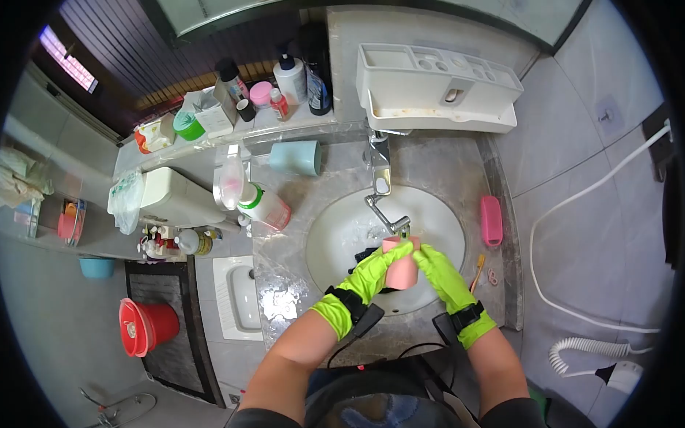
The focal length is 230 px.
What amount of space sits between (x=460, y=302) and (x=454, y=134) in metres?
0.426

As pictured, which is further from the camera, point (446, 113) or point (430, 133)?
point (430, 133)

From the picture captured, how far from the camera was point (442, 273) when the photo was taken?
385mm

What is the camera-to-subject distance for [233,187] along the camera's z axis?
280mm

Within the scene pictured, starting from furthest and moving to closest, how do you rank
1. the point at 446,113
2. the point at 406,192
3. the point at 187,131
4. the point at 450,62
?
the point at 406,192 → the point at 187,131 → the point at 446,113 → the point at 450,62

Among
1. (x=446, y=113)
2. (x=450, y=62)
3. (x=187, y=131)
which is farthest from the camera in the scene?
(x=187, y=131)

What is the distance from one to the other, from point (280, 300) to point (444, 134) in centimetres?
57.5

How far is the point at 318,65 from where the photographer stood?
37.4 centimetres

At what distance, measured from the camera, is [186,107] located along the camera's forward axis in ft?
1.222

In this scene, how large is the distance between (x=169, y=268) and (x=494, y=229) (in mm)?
1786

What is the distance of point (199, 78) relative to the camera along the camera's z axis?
1.997 feet

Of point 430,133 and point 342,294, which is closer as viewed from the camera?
point 342,294

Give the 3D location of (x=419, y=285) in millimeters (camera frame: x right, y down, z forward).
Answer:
(199, 182, 534)

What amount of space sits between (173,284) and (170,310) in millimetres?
191

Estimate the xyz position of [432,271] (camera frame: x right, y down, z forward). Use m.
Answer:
(0.172, 0.109, 0.397)

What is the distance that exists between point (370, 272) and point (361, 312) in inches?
3.05

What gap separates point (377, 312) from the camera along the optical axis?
0.387 m

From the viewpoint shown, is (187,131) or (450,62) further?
(187,131)

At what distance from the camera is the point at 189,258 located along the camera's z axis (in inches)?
47.81

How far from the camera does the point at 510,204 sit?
0.433 m

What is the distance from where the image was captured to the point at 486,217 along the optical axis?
457 millimetres

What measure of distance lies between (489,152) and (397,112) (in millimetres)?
321

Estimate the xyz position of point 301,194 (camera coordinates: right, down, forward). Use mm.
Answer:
(-93, -45, 503)
